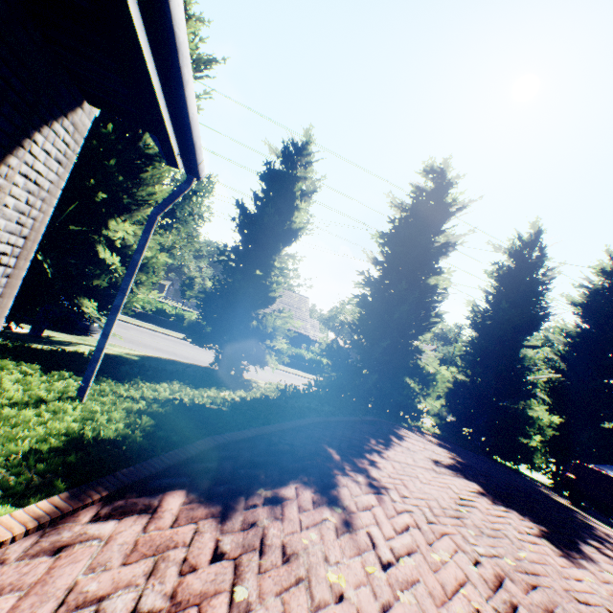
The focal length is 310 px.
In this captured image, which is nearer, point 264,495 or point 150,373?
point 264,495

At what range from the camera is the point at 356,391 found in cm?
1159

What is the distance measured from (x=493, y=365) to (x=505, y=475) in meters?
5.61

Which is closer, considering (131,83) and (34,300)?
(131,83)

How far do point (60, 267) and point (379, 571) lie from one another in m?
9.55

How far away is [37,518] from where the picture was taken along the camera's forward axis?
190cm

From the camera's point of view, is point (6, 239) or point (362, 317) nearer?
point (6, 239)

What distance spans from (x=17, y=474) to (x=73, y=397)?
139cm

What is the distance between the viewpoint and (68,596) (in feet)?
5.17

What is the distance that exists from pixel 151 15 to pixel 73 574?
10.6 feet

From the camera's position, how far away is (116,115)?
145 inches

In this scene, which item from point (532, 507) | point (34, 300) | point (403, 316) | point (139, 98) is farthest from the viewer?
point (403, 316)

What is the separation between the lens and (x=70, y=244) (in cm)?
864

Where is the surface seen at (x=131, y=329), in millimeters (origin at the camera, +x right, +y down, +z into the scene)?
(-11255, 1511, 19734)

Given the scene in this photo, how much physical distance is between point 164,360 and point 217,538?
840 centimetres

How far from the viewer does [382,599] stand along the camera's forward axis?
2191 millimetres

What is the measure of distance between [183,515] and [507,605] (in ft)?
9.02

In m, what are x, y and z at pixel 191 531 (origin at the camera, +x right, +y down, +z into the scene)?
(-0.85, 1.65, 2.25)

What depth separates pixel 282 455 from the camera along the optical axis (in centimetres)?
396

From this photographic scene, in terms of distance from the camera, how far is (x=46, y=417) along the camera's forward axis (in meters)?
3.08

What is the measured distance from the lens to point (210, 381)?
8414 mm

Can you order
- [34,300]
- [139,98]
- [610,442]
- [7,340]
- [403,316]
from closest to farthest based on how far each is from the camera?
[139,98]
[7,340]
[34,300]
[403,316]
[610,442]

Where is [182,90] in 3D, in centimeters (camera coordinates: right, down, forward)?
(-98, -171, 243)
